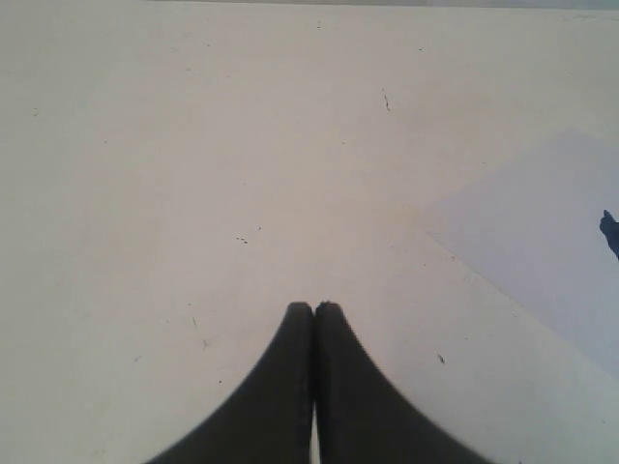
how about the surface at (x=353, y=215), is it farther than 20 centimeters from the camera
(yes/no)
=> yes
What depth does the camera see the surface at (x=186, y=58) at?
=> About 50.1 centimeters.
Judging by depth only, is the surface at (x=129, y=119) nearer to the viewer than the paper at (x=542, y=243)? (yes/no)
=> no
What's the distance to the surface at (x=227, y=291) from the camera position?
=> Around 28.5 centimeters.
How much is the distance from the surface at (x=129, y=119) to the surface at (x=353, y=215)?
=> Around 22.1 centimeters, point to point.
Camera-wise, the surface at (x=32, y=359) or the surface at (x=288, y=99), which is closer?
=> The surface at (x=32, y=359), I think.
Tell me the distance from the viewpoint to the surface at (x=415, y=164).
=> Roughly 38.4 centimeters.
